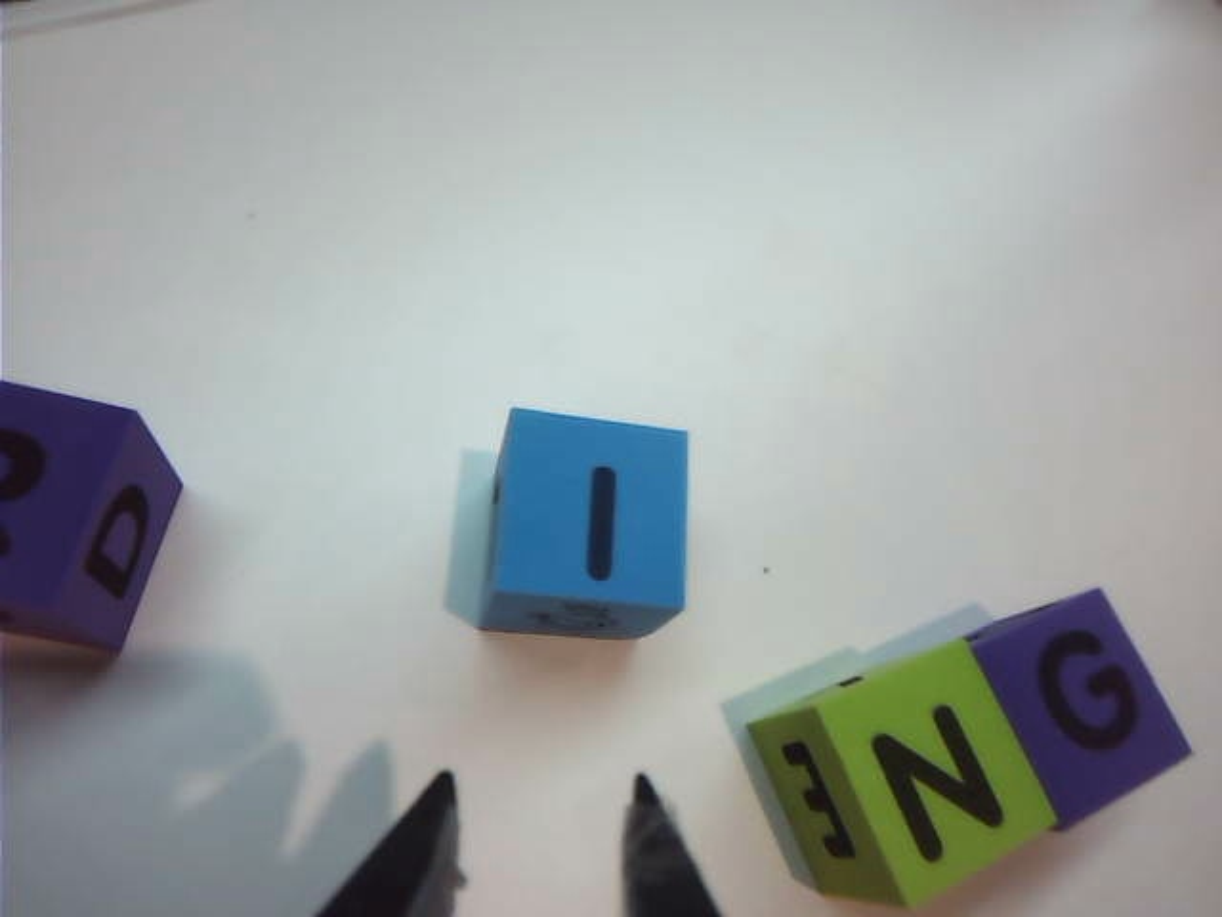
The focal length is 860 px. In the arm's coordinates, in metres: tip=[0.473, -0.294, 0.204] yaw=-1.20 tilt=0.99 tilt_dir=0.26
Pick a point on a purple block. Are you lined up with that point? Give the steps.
Purple block: pixel (90, 488)
Going straight down, the gripper lands at: (484, 864)
Gap right in the image ≈ -0.098 m
Gap up in the image ≈ 0.073 m
Image right, in the arm's axes = (cos(yaw), sin(yaw)) = (cos(-1.20), sin(-1.20)) = (0.362, -0.932)
Image up, in the arm's axes = (-sin(yaw), cos(yaw)) = (0.932, 0.362)
Move = gap right · image right + gap up · image up = -0.098 · (0.362, -0.932) + 0.073 · (0.932, 0.362) = (0.033, 0.118) m
New position = tip + move = (0.473, -0.294) + (0.033, 0.118) = (0.506, -0.176) m
Distance to move = √(0.033² + 0.118²) = 0.123 m
Lined up (within 0.02 m)? 0.123 ≥ 0.02, so no
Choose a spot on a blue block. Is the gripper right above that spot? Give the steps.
Blue block: pixel (587, 558)
Going straight down, the gripper lands at: (484, 864)
Gap right in the image ≈ 0.017 m
Gap up in the image ≈ 0.069 m
Image right, in the arm's axes = (cos(yaw), sin(yaw)) = (cos(-1.20), sin(-1.20)) = (0.362, -0.932)
Image up, in the arm's axes = (-sin(yaw), cos(yaw)) = (0.932, 0.362)
Move = gap right · image right + gap up · image up = 0.017 · (0.362, -0.932) + 0.069 · (0.932, 0.362) = (0.070, 0.009) m
New position = tip + move = (0.473, -0.294) + (0.070, 0.009) = (0.543, -0.285) m
Distance to move = √(0.070² + 0.009²) = 0.071 m
Lined up (within 0.02 m)? 0.071 ≥ 0.02, so no
